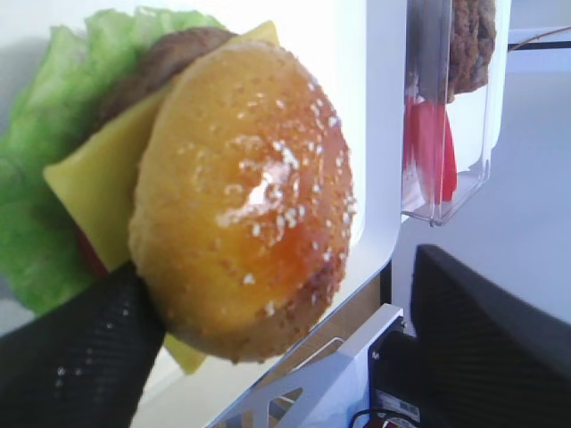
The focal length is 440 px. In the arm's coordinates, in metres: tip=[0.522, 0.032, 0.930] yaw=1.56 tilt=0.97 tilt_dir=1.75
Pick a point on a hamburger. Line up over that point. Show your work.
Hamburger: pixel (242, 197)
Spot straight below the gripper: (290, 294)
Error right in the picture ≈ -0.022 m
Error up in the picture ≈ 0.033 m
Picture right, in the arm's axes = (cos(yaw), sin(yaw)) = (cos(1.56), sin(1.56)) = (0.011, 1.000)
Picture up, in the arm's axes = (-sin(yaw), cos(yaw)) = (-1.000, 0.011)
Move = error right × picture right + error up × picture up = -0.022 × (0.011, 1.000) + 0.033 × (-1.000, 0.011) = (-0.033, -0.022) m
Goal = tip + move = (0.522, 0.032) + (-0.033, -0.022) = (0.489, 0.010) m
Length of the move = √((-0.033)² + (-0.022)²) = 0.040 m
Lined up already (within 0.02 m)? 0.040 ≥ 0.02, so no
